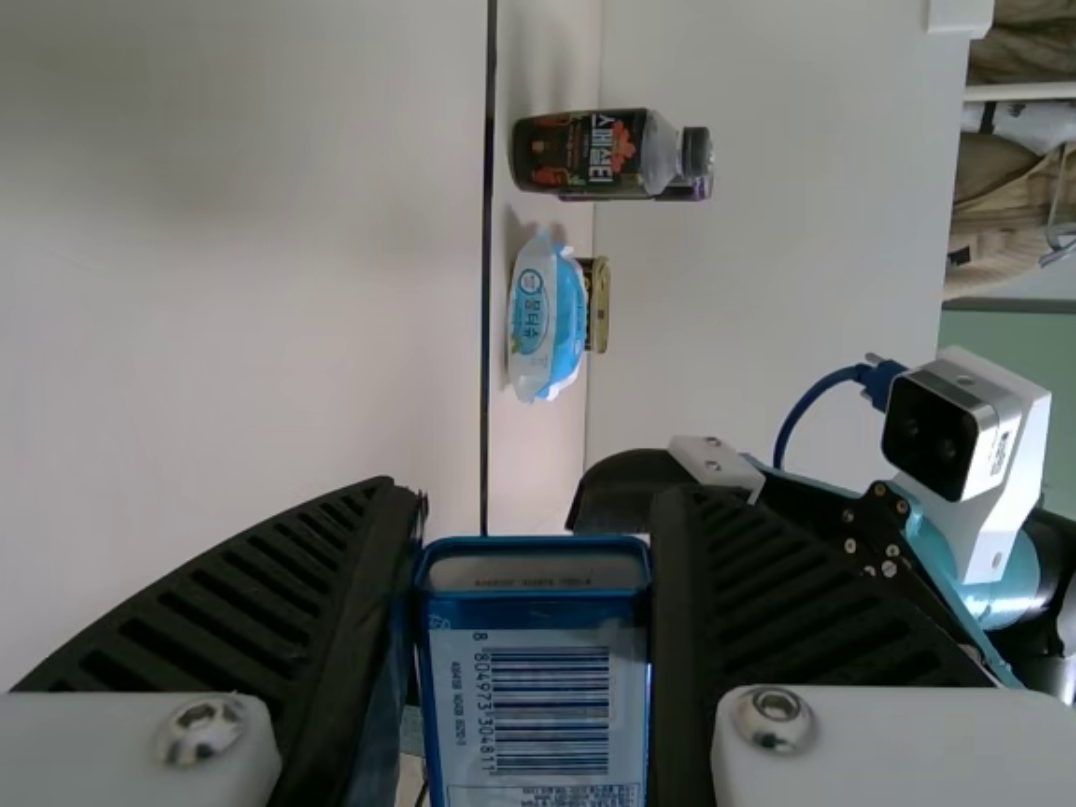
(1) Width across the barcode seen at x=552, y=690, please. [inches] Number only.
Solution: 0.7
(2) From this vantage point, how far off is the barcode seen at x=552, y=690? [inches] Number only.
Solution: 4.5
